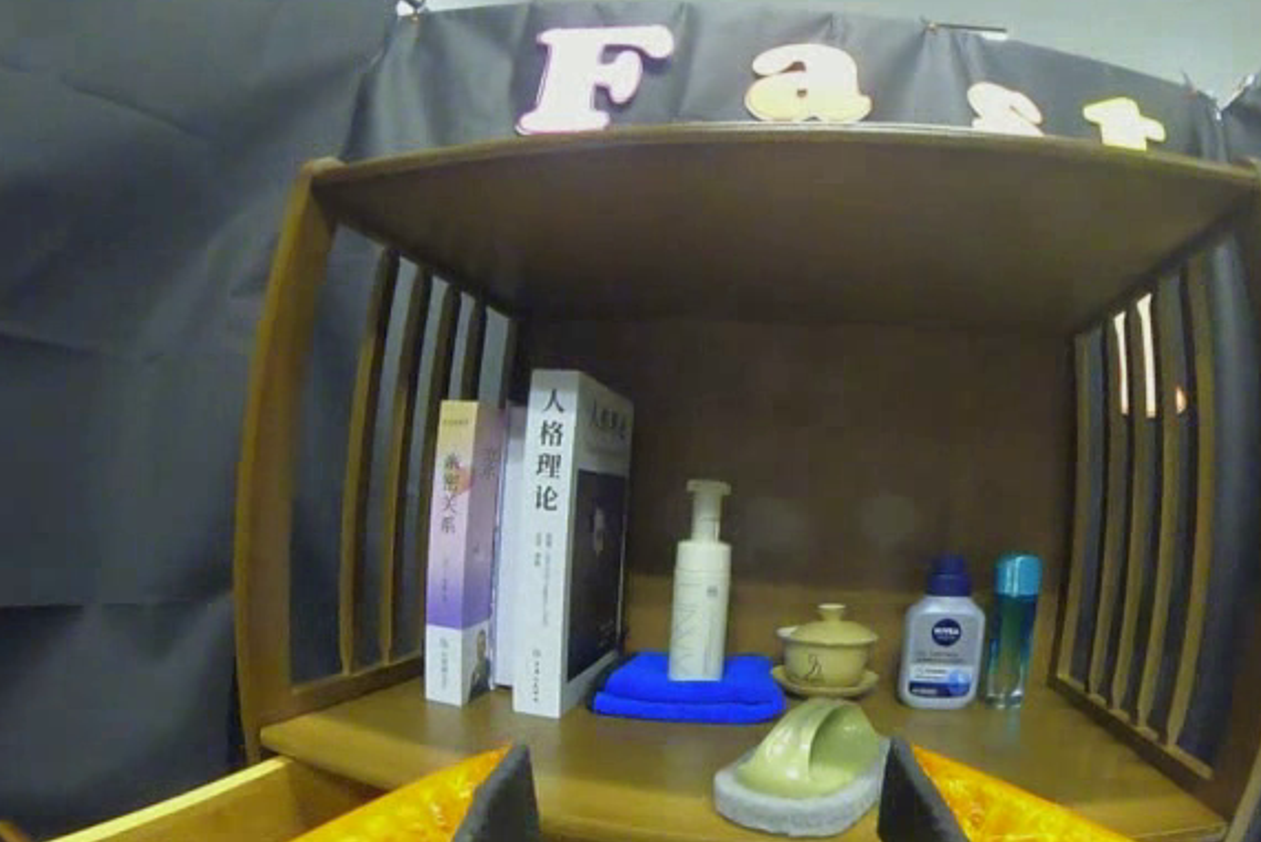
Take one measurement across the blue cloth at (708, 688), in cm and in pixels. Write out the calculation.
True size ≈ 12.4 cm
Edges: (604, 686), (780, 690)
Size in pixels = sqrt((780 - 604)^2 + (690 - 686)^2) = 176 px
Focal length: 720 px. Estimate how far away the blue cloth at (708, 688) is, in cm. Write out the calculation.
Depth = focal length * true size / size in pixels = 720 * 12.4 / 176 = 50.7 cm
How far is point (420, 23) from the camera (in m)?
1.25
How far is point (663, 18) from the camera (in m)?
1.39
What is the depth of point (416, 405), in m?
0.52
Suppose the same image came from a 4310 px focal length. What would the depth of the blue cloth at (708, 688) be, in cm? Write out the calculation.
Depth = focal length * true size / size in pixels = 4310 * 12.4 / 176 = 303.7 cm
